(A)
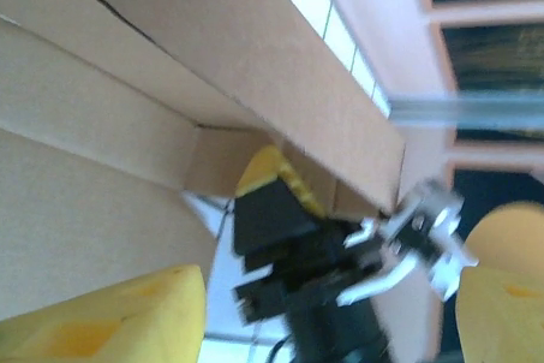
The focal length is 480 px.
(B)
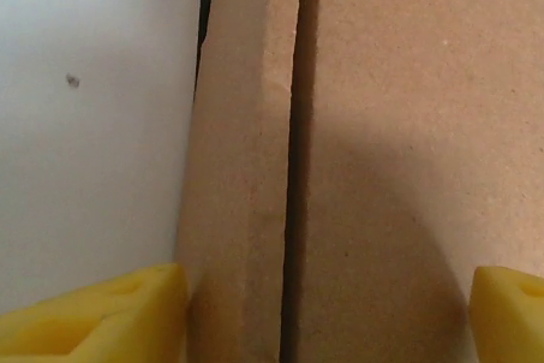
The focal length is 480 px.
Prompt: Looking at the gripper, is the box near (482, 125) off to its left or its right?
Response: right

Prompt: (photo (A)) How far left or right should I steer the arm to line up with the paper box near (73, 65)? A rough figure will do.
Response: 15 cm to the left

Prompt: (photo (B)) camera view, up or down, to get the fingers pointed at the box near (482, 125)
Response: up

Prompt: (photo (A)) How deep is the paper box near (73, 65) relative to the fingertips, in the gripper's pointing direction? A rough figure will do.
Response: roughly 19 cm

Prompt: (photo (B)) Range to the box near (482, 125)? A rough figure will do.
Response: roughly 12 cm

